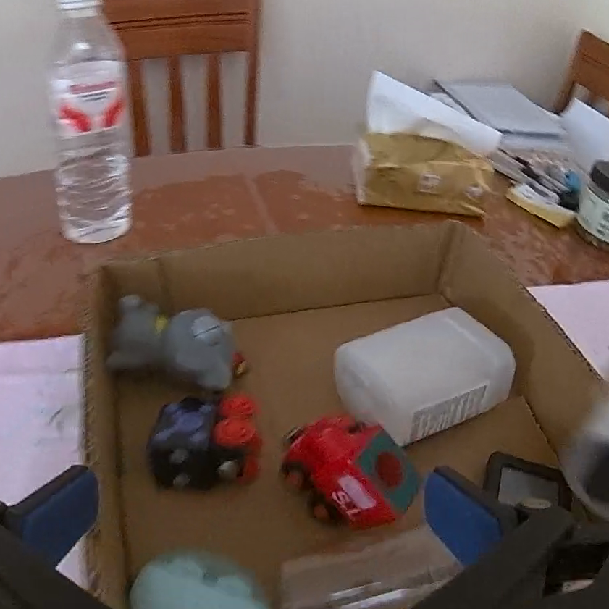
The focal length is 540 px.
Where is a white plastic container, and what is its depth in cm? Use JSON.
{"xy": [431, 372], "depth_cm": 26.9}
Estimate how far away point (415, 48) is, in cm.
117.2
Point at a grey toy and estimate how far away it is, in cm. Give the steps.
Position in the image: (193, 346)
Opposite edges: (173, 375), (186, 310)
Span in the image = sqrt((186 - 173)^2 + (375 - 310)^2) = 66 px
True span: about 3.6 cm
Depth = focal length * true span / span in the image = 540 * 3.6 / 66 = 29.5 cm
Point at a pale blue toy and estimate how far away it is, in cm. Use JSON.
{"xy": [177, 585], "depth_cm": 20.5}
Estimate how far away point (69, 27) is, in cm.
33.8
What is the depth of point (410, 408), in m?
0.257
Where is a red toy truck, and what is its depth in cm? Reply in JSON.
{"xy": [354, 473], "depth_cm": 21.7}
